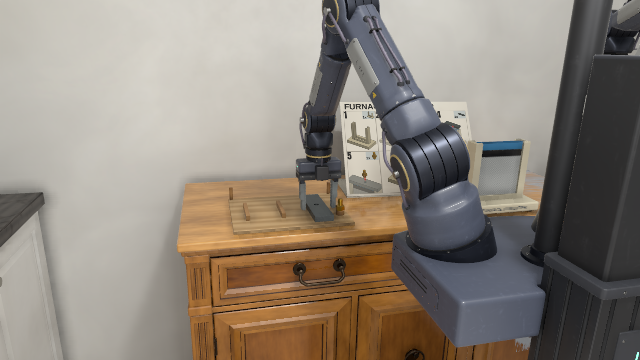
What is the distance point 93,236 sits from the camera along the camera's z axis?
143.2 cm

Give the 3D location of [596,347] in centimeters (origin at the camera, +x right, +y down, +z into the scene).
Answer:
(38.0, 23.0, 61.2)

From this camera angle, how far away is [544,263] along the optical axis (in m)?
0.691

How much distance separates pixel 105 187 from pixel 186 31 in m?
0.546

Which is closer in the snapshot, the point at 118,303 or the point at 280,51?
the point at 280,51

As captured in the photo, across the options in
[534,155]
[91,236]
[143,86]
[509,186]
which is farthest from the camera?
[534,155]

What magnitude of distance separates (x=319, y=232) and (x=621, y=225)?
2.080 feet

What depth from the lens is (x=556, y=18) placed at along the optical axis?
1.614m

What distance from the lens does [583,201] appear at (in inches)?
24.77

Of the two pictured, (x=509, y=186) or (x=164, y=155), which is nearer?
(x=509, y=186)

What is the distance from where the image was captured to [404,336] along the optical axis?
1256mm

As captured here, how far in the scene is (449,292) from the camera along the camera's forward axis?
2.242 feet

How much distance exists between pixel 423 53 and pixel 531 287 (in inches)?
40.46

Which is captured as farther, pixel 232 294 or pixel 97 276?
pixel 97 276

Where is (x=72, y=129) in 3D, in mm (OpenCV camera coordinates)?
(-739, -151, 1330)

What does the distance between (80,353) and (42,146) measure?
2.385 ft

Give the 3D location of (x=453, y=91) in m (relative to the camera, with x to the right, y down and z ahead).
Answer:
(0.478, -0.317, 1.596)

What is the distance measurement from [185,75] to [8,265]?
703 millimetres

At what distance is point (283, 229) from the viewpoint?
1074mm

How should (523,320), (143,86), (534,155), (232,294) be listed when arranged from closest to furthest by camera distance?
(523,320), (232,294), (143,86), (534,155)

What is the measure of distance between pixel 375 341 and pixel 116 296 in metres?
0.888

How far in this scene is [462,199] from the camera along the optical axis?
2.491 feet

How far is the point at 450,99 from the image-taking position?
63.07 inches
